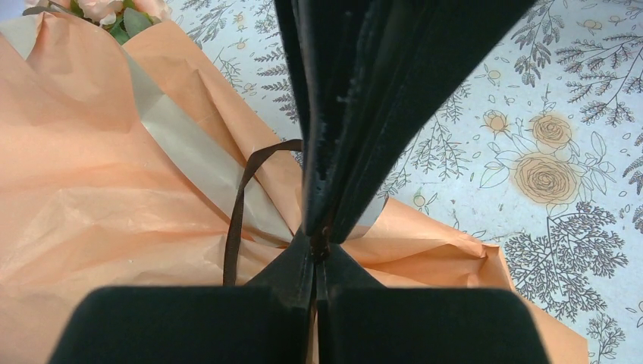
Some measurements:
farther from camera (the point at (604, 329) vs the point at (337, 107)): point at (604, 329)
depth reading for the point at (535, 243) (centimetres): 20.9
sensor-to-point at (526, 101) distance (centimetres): 25.5
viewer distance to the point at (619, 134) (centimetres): 23.3
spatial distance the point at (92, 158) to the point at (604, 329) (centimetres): 33.2
